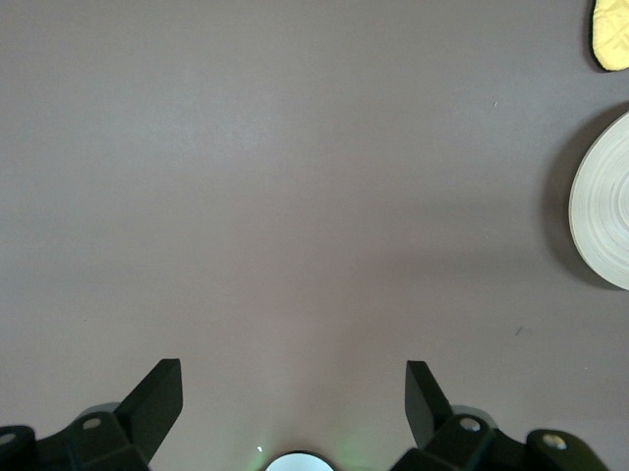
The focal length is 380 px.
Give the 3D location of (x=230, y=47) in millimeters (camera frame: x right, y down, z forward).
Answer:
(-132, -291, 573)

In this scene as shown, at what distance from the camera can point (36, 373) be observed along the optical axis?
0.703 m

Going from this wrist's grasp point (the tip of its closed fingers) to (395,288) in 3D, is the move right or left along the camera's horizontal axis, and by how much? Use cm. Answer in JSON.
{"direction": "right", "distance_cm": 14.1}

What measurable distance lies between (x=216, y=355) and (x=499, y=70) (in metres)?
0.656

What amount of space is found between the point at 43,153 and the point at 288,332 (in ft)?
1.647

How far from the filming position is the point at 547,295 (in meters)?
0.632

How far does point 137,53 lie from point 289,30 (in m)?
0.238

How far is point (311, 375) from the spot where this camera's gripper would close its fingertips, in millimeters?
546

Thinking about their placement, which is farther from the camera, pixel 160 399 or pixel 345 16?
pixel 345 16

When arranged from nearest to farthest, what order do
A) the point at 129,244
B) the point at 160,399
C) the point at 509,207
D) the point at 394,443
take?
1. the point at 160,399
2. the point at 509,207
3. the point at 129,244
4. the point at 394,443

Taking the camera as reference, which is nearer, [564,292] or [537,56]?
[537,56]

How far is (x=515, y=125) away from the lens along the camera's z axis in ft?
1.900

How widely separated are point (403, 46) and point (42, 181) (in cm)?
61.8

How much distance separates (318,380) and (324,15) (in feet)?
1.957

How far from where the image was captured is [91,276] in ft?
2.162

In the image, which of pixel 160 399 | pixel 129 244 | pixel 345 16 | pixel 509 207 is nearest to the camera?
pixel 160 399

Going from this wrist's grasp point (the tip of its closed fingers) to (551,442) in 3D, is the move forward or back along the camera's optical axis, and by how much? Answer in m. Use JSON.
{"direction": "back", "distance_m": 0.069}

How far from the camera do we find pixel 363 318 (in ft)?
2.143

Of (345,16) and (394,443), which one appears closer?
(345,16)

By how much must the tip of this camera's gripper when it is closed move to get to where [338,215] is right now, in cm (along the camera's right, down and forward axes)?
(4.4, -10.2, 45.4)

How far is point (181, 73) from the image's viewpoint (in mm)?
583

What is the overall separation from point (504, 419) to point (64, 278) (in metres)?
0.823

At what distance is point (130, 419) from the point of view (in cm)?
11.3

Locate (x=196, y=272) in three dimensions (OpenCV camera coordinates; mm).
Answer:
(-207, 56, 649)

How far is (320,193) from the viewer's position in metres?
0.612

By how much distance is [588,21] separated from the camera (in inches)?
21.49

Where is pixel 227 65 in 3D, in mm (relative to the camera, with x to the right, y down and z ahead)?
(-137, -267, 578)
